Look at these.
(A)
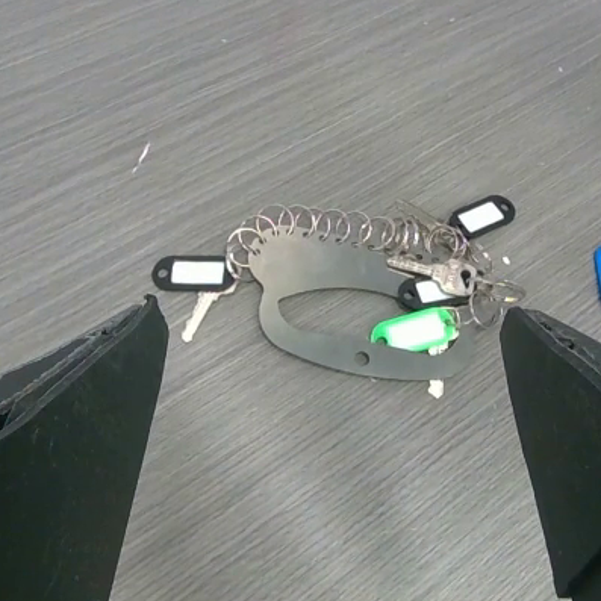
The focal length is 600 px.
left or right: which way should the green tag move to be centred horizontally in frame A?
left
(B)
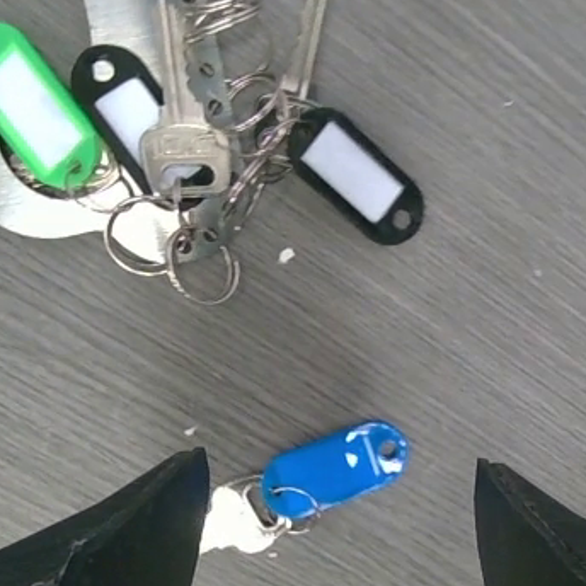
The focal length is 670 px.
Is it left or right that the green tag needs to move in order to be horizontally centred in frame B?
right
